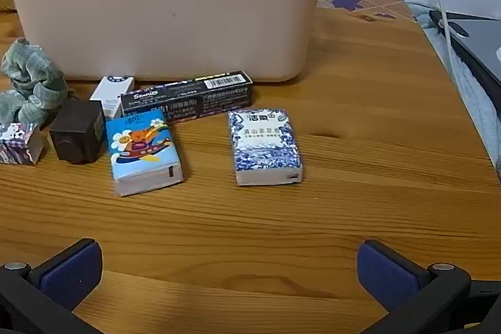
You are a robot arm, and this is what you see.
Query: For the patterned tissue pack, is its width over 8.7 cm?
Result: No.
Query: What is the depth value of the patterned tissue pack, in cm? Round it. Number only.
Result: 29
